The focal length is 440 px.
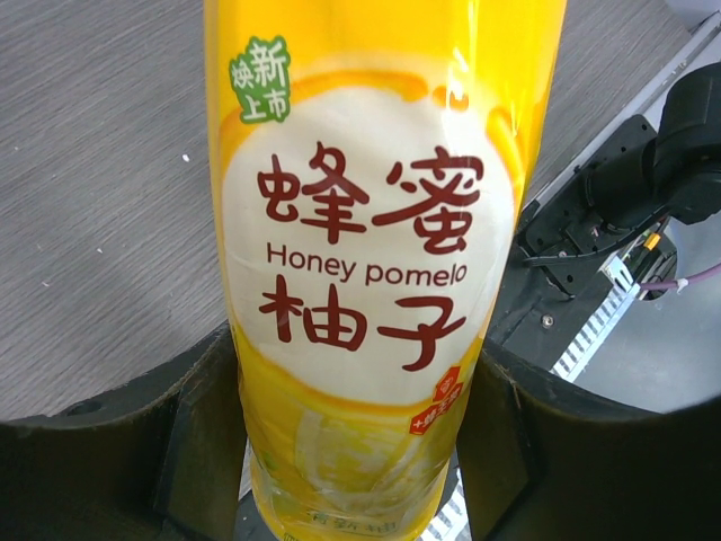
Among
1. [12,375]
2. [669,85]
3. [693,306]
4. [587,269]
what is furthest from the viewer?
[669,85]

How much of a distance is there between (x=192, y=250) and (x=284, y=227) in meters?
0.23

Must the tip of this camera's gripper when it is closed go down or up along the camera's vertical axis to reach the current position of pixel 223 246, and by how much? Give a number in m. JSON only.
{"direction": "up", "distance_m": 0.023}

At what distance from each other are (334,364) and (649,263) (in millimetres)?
427

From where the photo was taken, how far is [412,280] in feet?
0.24

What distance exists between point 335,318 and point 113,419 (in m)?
0.04

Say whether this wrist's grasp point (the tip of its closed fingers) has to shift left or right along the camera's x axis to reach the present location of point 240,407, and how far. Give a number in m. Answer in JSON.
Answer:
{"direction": "left", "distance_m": 0.029}

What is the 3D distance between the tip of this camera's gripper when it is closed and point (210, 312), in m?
0.17

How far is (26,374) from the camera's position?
249 mm

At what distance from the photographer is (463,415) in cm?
11.2

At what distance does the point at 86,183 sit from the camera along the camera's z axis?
274 mm

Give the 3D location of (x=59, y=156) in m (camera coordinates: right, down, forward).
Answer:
(-0.188, -0.073, 0.272)

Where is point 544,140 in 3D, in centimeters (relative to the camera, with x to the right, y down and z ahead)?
(16.5, -11.9, 39.5)

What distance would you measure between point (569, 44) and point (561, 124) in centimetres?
8.9

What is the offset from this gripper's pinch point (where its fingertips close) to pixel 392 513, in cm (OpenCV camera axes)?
(1.1, 4.4, -3.6)

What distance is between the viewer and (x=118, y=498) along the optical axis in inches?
2.44

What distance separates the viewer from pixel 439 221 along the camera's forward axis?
7.0 centimetres

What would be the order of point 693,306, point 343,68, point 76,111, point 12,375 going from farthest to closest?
point 693,306 > point 76,111 > point 12,375 > point 343,68

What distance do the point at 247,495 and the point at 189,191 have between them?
7.82 inches

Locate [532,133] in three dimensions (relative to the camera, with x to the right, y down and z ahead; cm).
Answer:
(2.8, -2.3, 7.3)

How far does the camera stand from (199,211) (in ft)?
0.96

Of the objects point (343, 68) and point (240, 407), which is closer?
point (343, 68)

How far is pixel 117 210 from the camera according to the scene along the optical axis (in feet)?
0.91

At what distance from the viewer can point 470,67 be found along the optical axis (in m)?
0.06

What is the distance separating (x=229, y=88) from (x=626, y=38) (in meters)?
0.53

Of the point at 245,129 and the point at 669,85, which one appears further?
the point at 669,85

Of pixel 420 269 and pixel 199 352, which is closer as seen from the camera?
pixel 420 269
